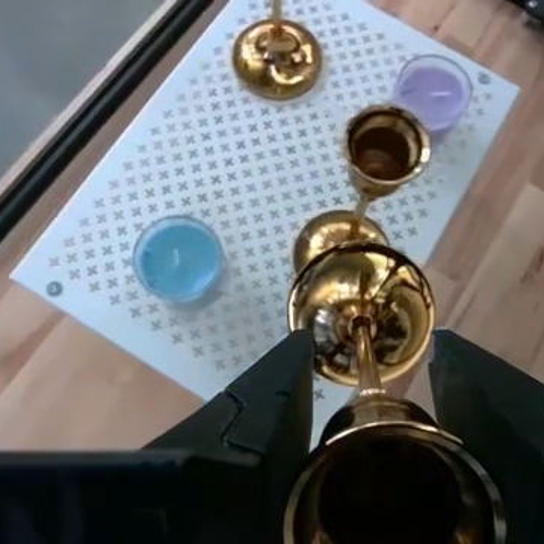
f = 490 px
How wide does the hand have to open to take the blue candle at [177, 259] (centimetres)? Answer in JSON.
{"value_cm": 5.2}
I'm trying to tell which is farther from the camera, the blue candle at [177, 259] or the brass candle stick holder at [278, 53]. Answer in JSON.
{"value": "brass candle stick holder"}
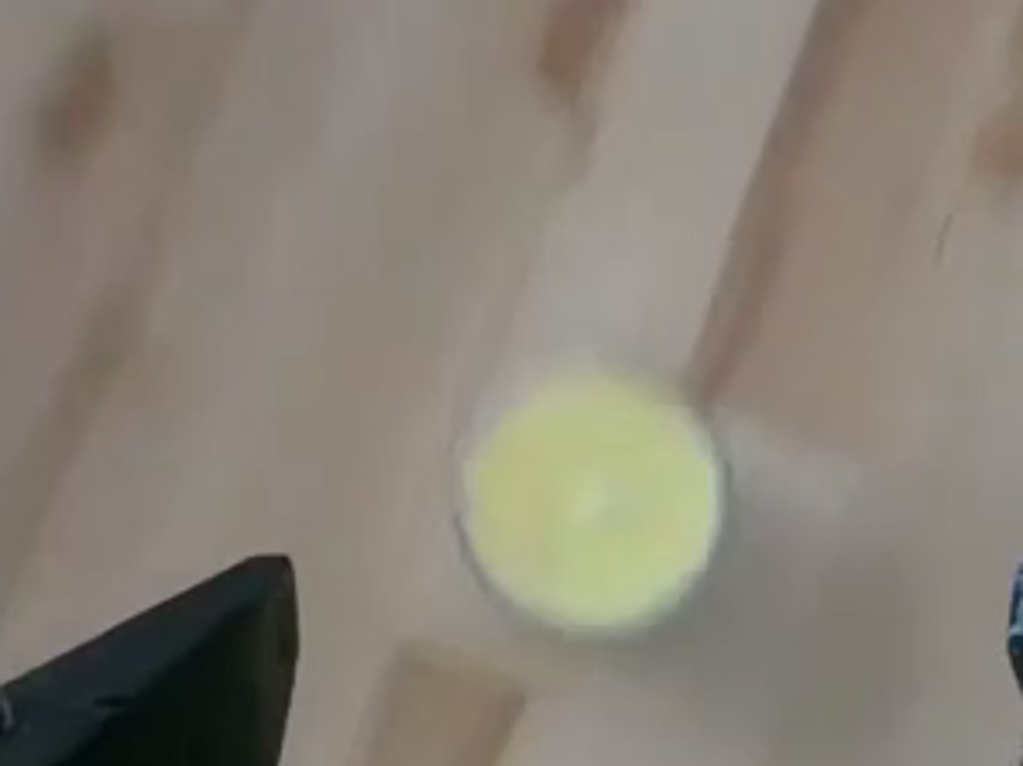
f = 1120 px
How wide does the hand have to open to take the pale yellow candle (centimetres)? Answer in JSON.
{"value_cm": 4.9}
